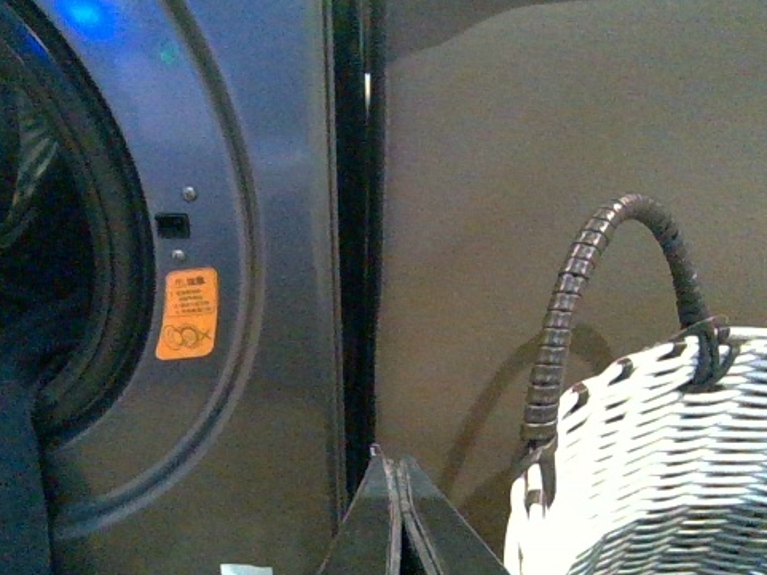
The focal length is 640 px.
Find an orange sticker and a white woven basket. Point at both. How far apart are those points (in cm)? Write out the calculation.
Orange sticker: at (187, 330), depth ≈ 38.8 cm
White woven basket: at (676, 553), depth ≈ 40.3 cm
Difference in the image plane ≈ 34.1 cm
Depth difference = 40.3 − 38.8 = 1.5 cm
Total distance = √(difference in the image plane² + depth difference²) = √(34.1² + 1.5²) = 34.1 cm
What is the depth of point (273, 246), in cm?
35.2
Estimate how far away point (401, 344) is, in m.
0.409
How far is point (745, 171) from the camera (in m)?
0.330
